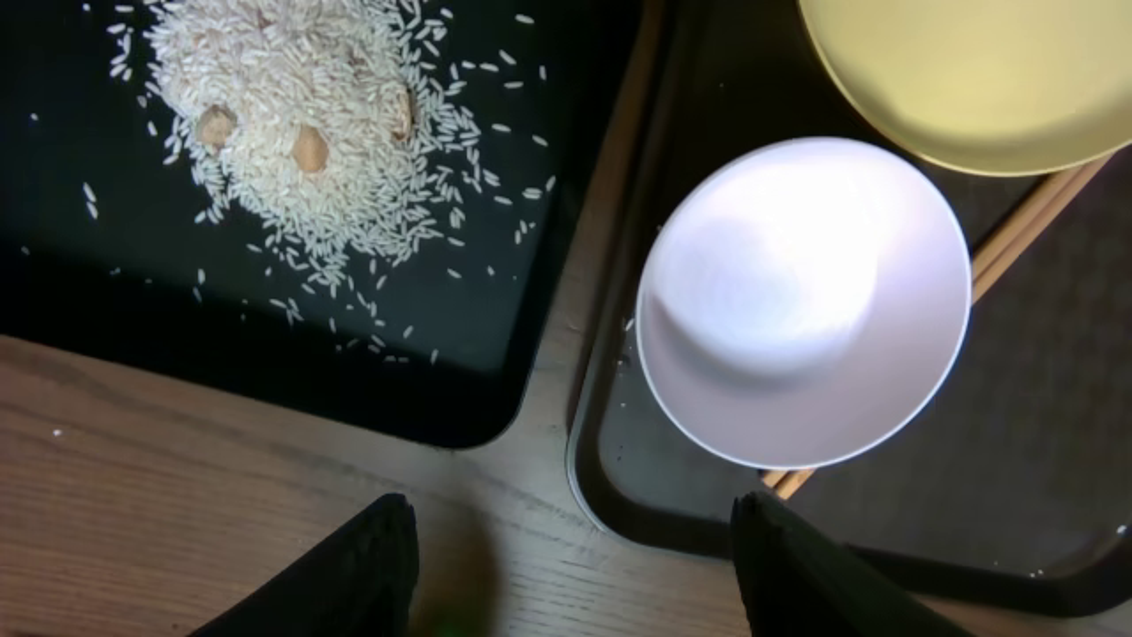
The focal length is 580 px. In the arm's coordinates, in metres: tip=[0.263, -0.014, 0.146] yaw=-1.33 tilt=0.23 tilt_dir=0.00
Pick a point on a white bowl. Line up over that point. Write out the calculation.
White bowl: pixel (803, 294)
Where the gripper would land: (548, 320)
Offset right in the picture ≈ 0.109 m
Offset up in the picture ≈ 0.010 m
Picture right, in the arm's axes = (cos(yaw), sin(yaw)) = (cos(-1.33), sin(-1.33)) = (0.238, -0.971)
Picture up, in the arm's axes = (-sin(yaw), cos(yaw)) = (0.971, 0.238)
Move = offset right · picture right + offset up · picture up = 0.109 · (0.238, -0.971) + 0.010 · (0.971, 0.238) = (0.036, -0.103) m
Goal = tip + move = (0.263, -0.014) + (0.036, -0.103) = (0.299, -0.117) m
Distance to move = √(0.036² + (-0.103)²) = 0.109 m
Lined up already (within 0.02 m)? 0.109 ≥ 0.02, so no
